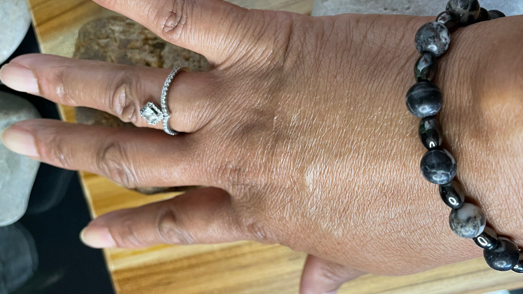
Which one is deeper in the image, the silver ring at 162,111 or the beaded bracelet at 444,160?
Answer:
silver ring
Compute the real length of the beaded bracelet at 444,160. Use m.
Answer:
0.064
